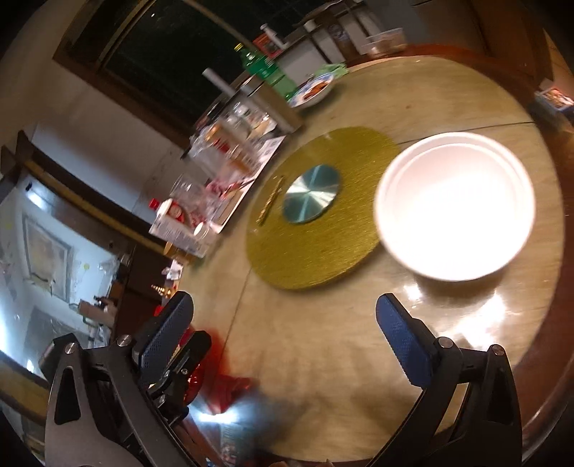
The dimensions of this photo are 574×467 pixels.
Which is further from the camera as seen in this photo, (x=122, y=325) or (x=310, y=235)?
(x=122, y=325)

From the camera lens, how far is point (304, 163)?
437mm

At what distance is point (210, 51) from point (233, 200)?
1.410m

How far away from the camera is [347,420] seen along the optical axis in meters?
0.174

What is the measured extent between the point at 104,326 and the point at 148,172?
1.244 metres

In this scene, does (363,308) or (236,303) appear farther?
(236,303)

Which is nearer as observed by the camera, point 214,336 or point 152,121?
point 214,336

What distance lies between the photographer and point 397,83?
1.265 feet

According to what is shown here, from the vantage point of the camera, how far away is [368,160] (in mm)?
320

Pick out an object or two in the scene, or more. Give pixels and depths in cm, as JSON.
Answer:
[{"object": "white bowl", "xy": [455, 204], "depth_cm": 17.1}, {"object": "red packet", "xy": [229, 391], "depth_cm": 28.0}]

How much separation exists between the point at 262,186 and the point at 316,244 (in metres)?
0.296

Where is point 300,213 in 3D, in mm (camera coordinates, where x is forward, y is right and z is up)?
(365, 26, 34)

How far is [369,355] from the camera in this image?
0.675 ft

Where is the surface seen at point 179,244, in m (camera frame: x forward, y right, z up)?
(0.505, -0.260, -0.023)

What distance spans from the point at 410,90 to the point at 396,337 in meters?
0.495

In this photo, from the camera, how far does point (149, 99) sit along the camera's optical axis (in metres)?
1.239

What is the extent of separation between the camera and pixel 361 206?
290 mm

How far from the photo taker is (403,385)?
0.162m
